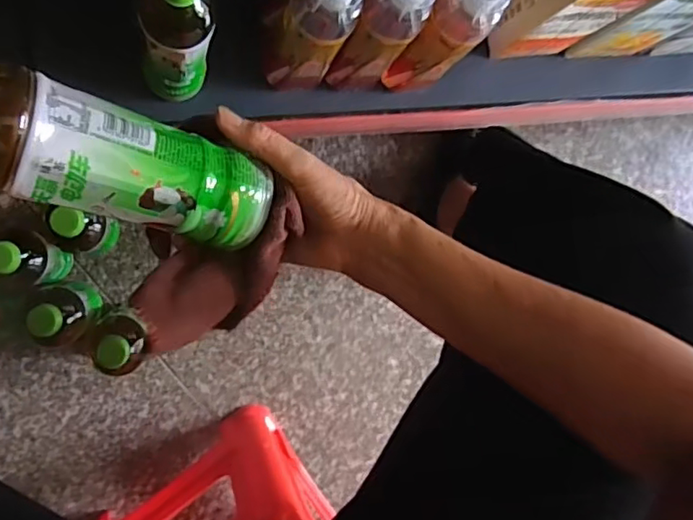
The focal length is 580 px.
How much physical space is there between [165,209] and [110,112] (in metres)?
0.060

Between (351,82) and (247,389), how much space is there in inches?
16.90

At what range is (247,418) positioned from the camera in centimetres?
76.8

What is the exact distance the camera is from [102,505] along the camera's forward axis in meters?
0.735

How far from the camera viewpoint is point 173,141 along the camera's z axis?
0.309m

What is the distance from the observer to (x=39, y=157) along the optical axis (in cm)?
25.6

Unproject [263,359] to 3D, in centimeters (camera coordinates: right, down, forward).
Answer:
(-12.2, 14.1, 80.6)

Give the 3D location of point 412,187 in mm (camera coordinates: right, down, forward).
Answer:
(90, -108, 891)

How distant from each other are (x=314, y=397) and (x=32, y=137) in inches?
25.22

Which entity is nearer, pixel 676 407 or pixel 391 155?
pixel 676 407

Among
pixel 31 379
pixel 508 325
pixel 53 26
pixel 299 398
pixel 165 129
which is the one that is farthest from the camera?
pixel 299 398

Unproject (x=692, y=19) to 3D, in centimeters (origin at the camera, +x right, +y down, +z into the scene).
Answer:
(38.0, -27.2, 72.6)

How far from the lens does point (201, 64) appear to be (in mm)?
564

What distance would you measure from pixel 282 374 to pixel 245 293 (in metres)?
0.473

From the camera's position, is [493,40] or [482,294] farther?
[493,40]

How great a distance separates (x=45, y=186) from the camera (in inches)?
10.69

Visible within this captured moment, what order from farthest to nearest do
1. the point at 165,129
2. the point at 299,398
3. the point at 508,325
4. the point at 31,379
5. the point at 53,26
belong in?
the point at 299,398 → the point at 31,379 → the point at 53,26 → the point at 508,325 → the point at 165,129

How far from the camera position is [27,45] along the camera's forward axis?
1.913ft

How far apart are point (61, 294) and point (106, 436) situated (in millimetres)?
259

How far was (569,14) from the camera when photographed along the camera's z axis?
0.653 m

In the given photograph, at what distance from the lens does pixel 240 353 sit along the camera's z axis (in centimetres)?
79.5

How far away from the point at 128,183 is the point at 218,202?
0.055m

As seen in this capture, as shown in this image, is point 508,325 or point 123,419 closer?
point 508,325
